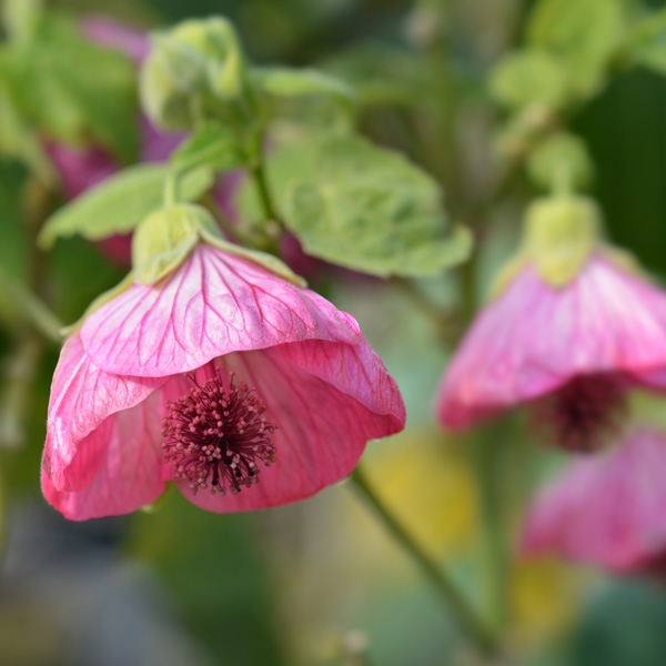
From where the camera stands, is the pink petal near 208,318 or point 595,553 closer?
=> The pink petal near 208,318.
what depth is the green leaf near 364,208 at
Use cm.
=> 24.3cm.
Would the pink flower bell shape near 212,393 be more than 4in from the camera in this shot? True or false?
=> True.
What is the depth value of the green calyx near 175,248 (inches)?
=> 8.7in.
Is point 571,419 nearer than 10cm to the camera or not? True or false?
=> False.
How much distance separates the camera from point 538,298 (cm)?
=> 25.6cm.
